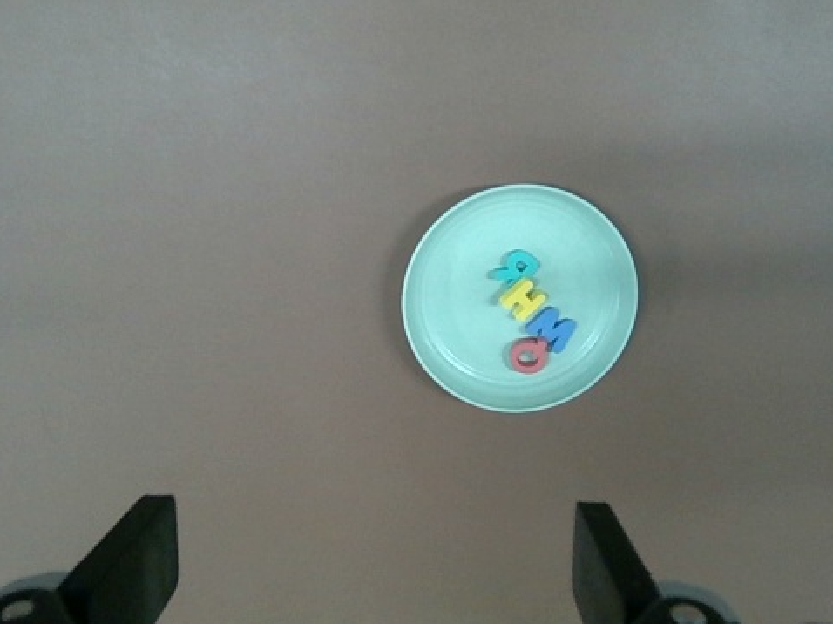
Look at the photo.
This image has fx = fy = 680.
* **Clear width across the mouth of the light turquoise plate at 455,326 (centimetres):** 19
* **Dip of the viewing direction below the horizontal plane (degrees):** 73
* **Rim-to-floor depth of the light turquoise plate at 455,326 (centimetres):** 2
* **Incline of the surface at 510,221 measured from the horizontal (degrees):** 4
